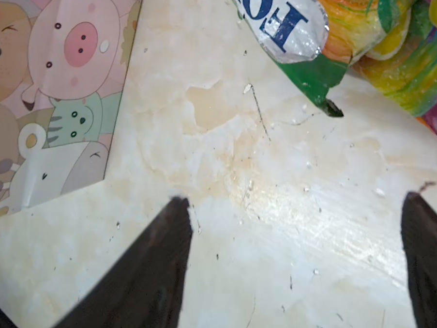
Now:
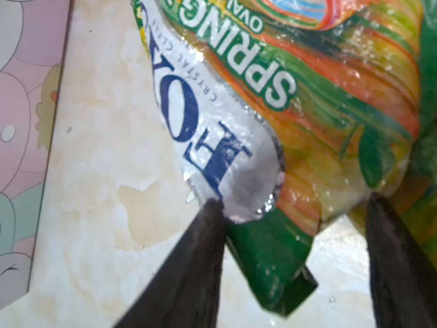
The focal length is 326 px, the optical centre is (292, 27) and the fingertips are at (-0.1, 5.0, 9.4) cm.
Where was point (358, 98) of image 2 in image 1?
out of view
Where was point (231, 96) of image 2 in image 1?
out of view
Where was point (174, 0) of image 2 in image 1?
out of view
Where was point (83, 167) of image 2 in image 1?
[157, 77]
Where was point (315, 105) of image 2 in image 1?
out of view
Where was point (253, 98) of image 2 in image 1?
out of view
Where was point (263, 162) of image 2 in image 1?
[315, 25]
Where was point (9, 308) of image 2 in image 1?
[88, 191]
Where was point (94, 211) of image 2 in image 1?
[165, 109]
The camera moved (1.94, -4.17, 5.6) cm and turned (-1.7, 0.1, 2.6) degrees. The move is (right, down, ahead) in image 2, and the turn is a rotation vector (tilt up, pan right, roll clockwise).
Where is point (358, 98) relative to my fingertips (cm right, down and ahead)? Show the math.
Same point in image 1: out of view, so can't triangulate
Depth by eye ≈ 7.7 cm
Right of the camera = (x − centre x) × depth ÷ focal length = (358 − 292) × 7.7 ÷ 326 = 1.6 cm
Down from the camera = (y − centre y) × depth ÷ focal length = (98 − 27) × 7.7 ÷ 326 = 1.7 cm
Offset = (right, down, depth) − fingertips = (1.6, 1.7, 7.7) − (-0.1, 5.0, 9.4) = (1.7, -3.3, -1.7) cm
Would the fingertips close on that exact spot? no
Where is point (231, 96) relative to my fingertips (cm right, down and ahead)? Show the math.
Same point in image 1: out of view, so can't triangulate
Depth by eye ≈ 9.2 cm
Right of the camera ≈ -1.7 cm
Down from the camera ≈ 1.8 cm
Offset = (right, down, depth) − fingertips = (-1.7, 1.8, 9.2) − (-0.1, 5.0, 9.4) = (-1.6, -3.2, -0.2) cm
Would the fingertips close on that exact spot? no
